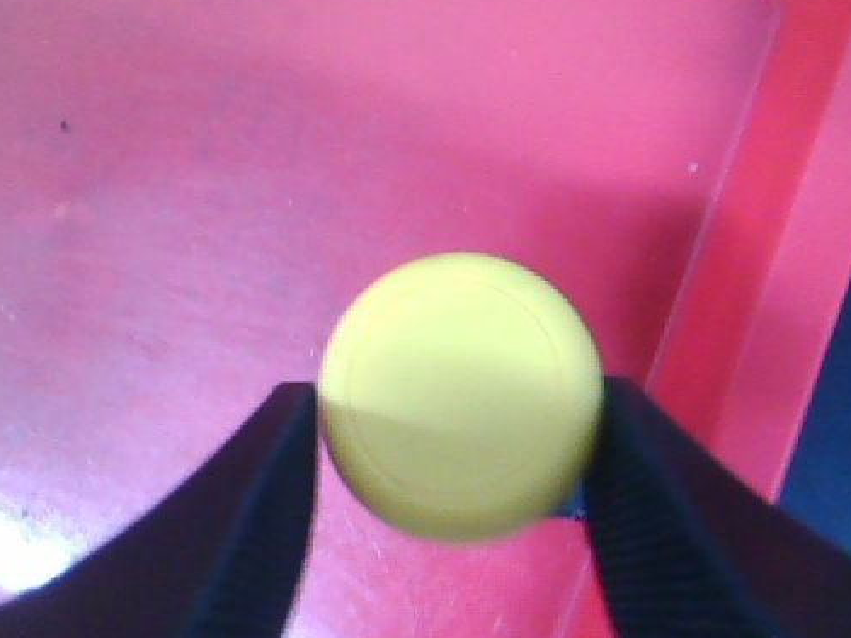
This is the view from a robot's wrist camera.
Distance from the jaw tips to the red tray along the approach axis? Round it. Use a full sentence.
Along where the gripper points, the separation between its tips and the red tray is 11 centimeters.
how far should the hand go to the side and up or down to be in front of the red tray
Round it. Use a full sentence.
The in-plane displacement between the gripper axis and the red tray amounts to 6 centimeters to the left and 3 centimeters up.
